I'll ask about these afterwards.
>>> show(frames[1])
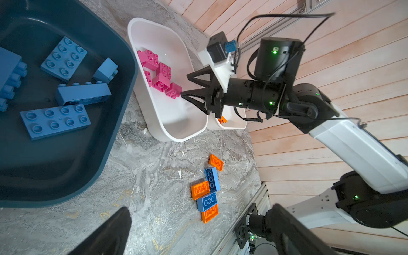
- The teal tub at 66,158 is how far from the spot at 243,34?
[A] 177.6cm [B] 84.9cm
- [B]
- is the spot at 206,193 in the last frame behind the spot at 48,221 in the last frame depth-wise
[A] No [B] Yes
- [B]
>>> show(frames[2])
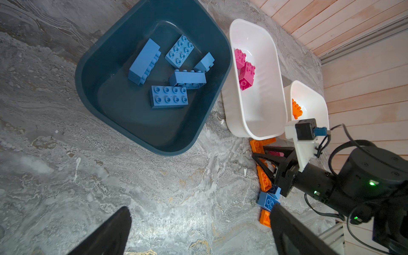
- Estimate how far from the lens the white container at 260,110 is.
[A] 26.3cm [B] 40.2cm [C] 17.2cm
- [B]
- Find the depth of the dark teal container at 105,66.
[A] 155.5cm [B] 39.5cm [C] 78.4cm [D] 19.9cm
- [D]
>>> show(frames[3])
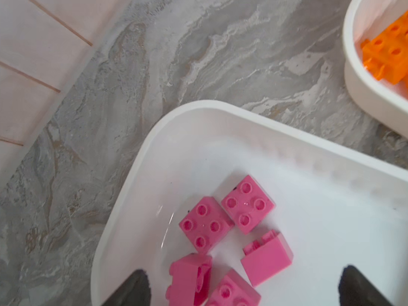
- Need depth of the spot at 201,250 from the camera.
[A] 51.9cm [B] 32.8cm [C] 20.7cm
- [C]
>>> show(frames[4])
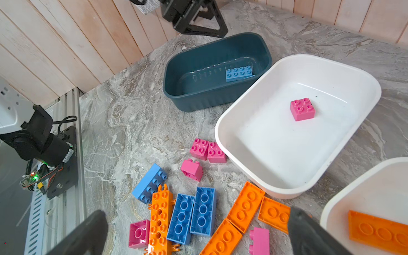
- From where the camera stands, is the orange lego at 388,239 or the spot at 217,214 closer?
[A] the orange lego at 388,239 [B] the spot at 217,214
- [A]
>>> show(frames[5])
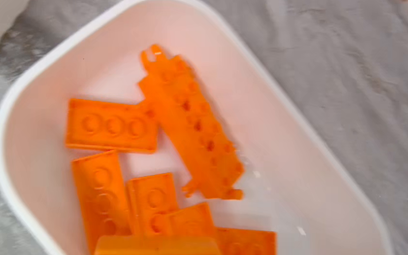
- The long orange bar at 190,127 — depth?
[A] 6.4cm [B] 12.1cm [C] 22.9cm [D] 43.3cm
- [C]
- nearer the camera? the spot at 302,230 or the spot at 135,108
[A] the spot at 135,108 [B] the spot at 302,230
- [A]
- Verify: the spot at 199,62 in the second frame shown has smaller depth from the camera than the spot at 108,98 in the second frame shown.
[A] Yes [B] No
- [B]
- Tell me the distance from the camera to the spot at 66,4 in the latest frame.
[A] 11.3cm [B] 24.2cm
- [B]
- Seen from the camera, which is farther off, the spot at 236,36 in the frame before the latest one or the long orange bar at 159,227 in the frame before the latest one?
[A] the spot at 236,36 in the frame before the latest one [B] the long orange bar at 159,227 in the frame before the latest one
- [A]
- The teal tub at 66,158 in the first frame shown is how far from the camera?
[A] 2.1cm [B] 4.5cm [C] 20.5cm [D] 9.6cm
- [C]
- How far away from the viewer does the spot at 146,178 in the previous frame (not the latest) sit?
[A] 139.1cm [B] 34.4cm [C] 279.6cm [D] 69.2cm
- [B]
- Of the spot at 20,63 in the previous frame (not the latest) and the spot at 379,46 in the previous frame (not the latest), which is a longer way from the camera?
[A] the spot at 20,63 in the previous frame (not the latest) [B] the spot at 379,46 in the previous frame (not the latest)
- [A]
